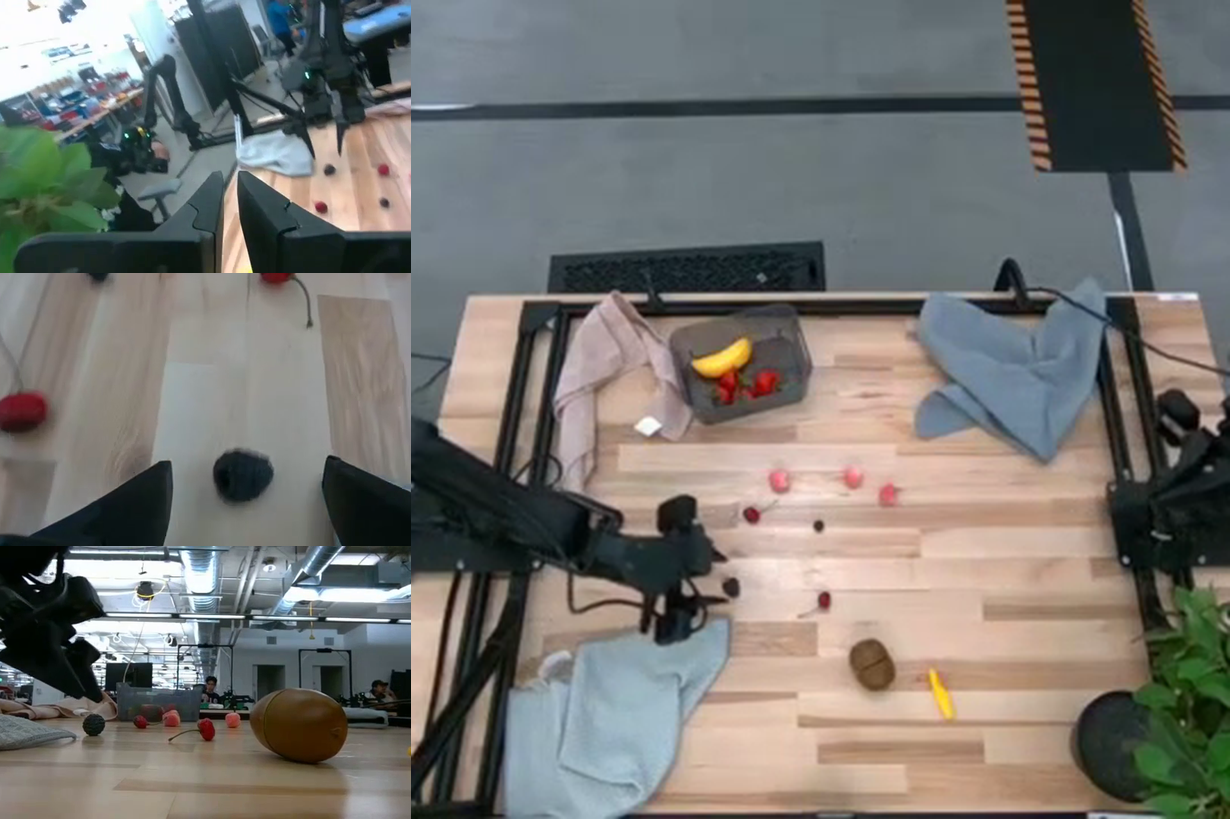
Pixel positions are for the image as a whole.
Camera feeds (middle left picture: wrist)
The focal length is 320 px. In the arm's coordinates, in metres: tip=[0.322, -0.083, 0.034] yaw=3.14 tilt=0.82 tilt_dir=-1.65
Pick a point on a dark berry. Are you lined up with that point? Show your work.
Dark berry: at (243, 473)
Where the gripper would land if lowered straight down: (235, 494)
Gap right in the picture ≈ 0.003 m
Gap up in the picture ≈ 0.007 m
Picture right, in the arm's axes = (cos(yaw), sin(yaw)) = (cos(3.14), sin(3.14)) = (-1.000, 0.002)
Picture up, in the arm's axes = (-sin(yaw), cos(yaw)) = (-0.002, -1.000)
Move = gap right * picture right + gap up * picture up = 0.003 * (-1.000, 0.002) + 0.007 * (-0.002, -1.000) = (-0.003, -0.007) m
Goal = tip + move = (0.322, -0.083) + (-0.003, -0.007) = (0.319, -0.090) m
Distance to move = sqrt((-0.003)^2 + (-0.007)^2) = 0.008 m
Lined up (within 0.02 m)? 0.008 < 0.02, so yes
